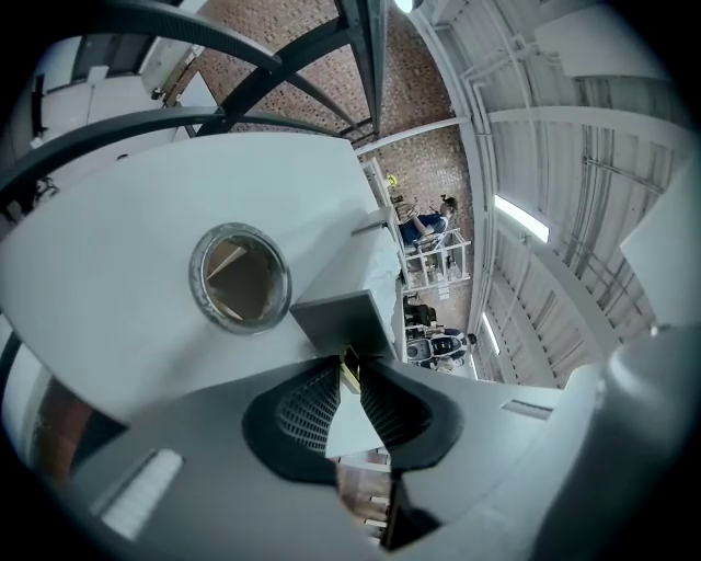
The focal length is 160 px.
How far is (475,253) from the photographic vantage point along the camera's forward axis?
340.9cm

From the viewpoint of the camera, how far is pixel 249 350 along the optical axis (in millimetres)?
79

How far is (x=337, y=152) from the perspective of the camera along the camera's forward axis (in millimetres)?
345

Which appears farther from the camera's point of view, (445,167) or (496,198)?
(445,167)

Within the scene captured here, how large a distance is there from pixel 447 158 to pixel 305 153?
11.406 feet

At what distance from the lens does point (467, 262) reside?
3.622 metres

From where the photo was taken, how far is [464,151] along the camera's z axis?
2206mm

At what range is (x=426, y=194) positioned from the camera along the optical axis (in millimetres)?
2873

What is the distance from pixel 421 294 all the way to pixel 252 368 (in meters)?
4.731

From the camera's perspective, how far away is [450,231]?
315.6 centimetres

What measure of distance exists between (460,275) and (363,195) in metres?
3.846

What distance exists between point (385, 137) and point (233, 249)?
332.6 cm

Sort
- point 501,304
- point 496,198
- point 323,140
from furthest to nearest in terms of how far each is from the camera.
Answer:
point 501,304 → point 496,198 → point 323,140

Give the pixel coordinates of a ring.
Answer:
(239, 277)

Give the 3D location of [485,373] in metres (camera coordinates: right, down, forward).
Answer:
(4.170, 2.912, 3.852)

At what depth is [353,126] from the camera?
3.784ft

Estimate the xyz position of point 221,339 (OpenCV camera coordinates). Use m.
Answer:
(-0.063, 0.030, 0.067)
